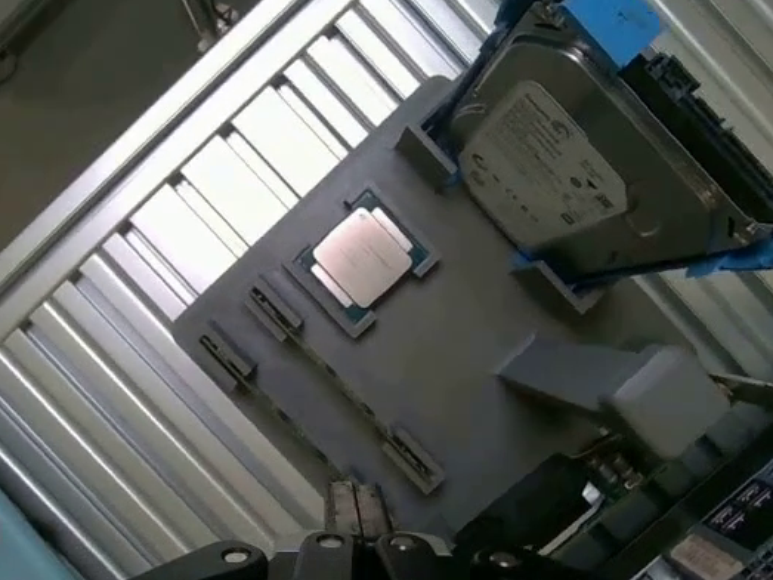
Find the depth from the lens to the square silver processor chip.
307 mm
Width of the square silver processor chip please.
49 mm
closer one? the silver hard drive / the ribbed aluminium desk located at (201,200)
The silver hard drive
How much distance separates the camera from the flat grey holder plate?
322 mm
